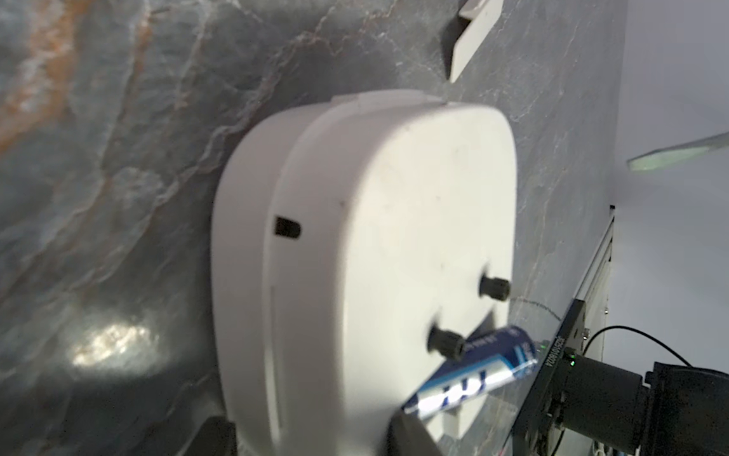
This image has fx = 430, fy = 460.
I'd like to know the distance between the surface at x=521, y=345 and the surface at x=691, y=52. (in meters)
About 0.547 m
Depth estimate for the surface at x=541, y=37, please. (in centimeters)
About 26.6 cm
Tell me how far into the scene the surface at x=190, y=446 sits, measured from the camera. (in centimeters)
About 8.2 cm
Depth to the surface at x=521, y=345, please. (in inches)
About 4.3 in
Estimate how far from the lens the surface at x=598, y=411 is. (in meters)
About 0.385 m
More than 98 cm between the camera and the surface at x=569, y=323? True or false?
False
